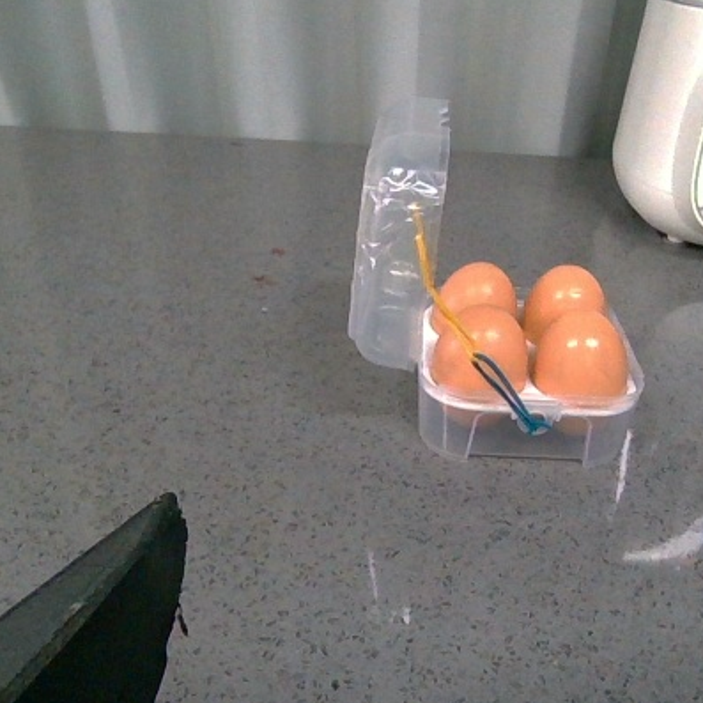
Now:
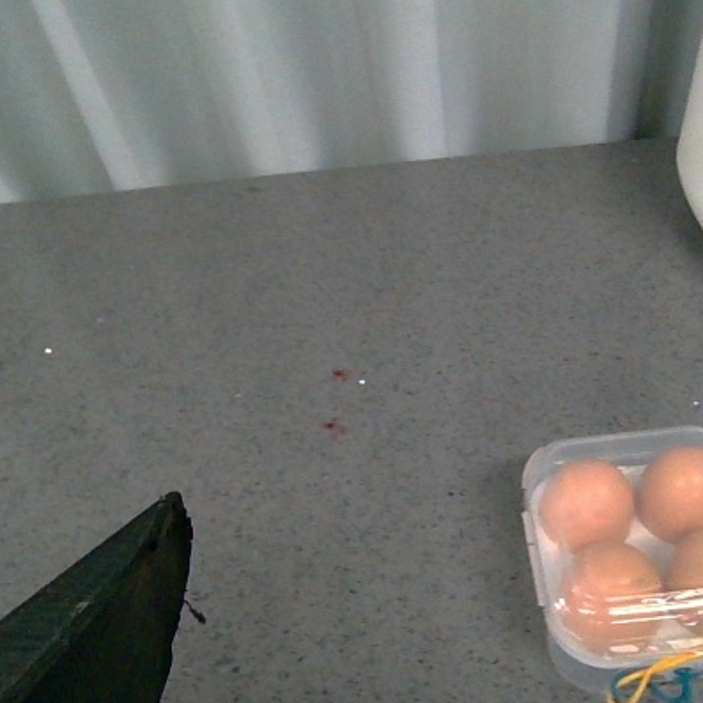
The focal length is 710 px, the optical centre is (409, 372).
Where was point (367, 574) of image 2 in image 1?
[264, 368]
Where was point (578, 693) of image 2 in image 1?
[439, 457]
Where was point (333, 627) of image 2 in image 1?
[221, 396]
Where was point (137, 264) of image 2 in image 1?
[113, 173]
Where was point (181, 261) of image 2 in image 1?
[155, 176]
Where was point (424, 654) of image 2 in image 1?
[301, 420]
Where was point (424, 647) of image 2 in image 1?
[303, 416]
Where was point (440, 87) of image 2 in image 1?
[416, 79]
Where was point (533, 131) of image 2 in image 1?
[495, 134]
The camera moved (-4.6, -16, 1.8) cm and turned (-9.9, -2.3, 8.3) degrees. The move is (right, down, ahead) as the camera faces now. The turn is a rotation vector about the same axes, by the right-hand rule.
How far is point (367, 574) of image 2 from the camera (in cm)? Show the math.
Same point in image 1: (264, 368)
Lens distortion: small
Without the rotation = (264, 368) rotated by (9.9, 2.3, -8.3) degrees = (284, 264)
Shift in y = 264 - 574 = -310 px
Pixels from centre = 264 - 372 = -108 px
Depth = (focal length × move down - pixels from centre × move ahead) / shift = (710 × (-16) - (-108) × 1.8) / (-310) = (-11360 - (-194.4)) / (-310) = -11165.6 / (-310) = 36.0 cm
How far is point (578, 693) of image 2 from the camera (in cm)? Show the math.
Same point in image 1: (439, 457)
Lens distortion: small
Without the rotation = (439, 457) rotated by (9.9, 2.3, -8.3) degrees = (470, 327)
Shift in y = 327 - 693 = -366 px
Pixels from centre = 327 - 372 = -45 px
Depth = (focal length × move down - pixels from centre × move ahead) / shift = (710 × (-16) - (-45) × 1.8) / (-366) = (-11360 - (-81)) / (-366) = -11279 / (-366) = 30.8 cm
